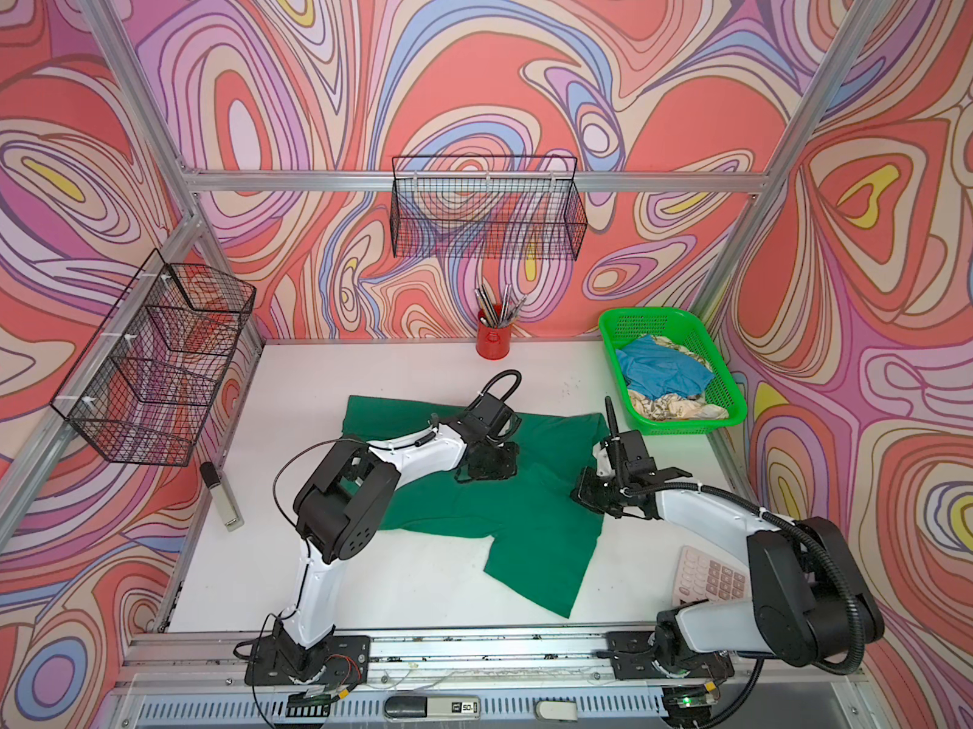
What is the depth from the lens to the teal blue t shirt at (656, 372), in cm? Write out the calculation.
Opposite edges: (615, 350), (697, 394)
True size ≈ 22.3 cm
Apparent size = √((697 - 615)² + (394 - 350)²) = 93 px
Focal length ≈ 450 px
Distance = focal length × true size / apparent size = 450 × 22.3 / 93 = 107.9 cm
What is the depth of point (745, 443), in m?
1.033
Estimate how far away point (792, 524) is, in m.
0.483
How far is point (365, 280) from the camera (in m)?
1.141
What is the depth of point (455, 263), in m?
1.114
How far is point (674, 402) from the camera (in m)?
1.048
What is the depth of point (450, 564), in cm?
86.5
